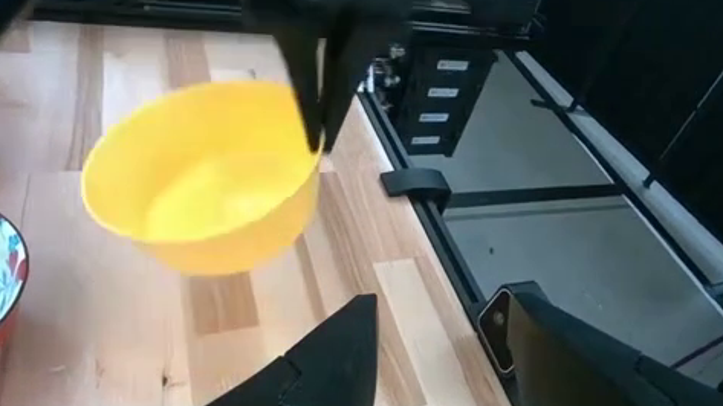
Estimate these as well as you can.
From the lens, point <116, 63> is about 48.1 centimeters away.
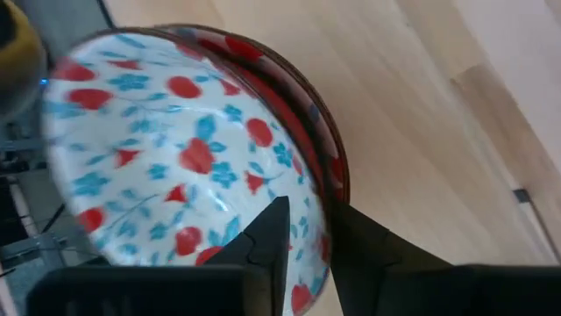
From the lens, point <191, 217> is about 14.5 centimeters away.
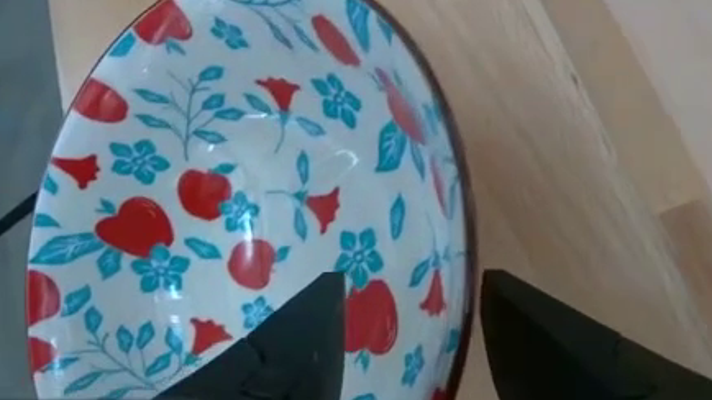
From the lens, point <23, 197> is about 211.0 centimeters away.
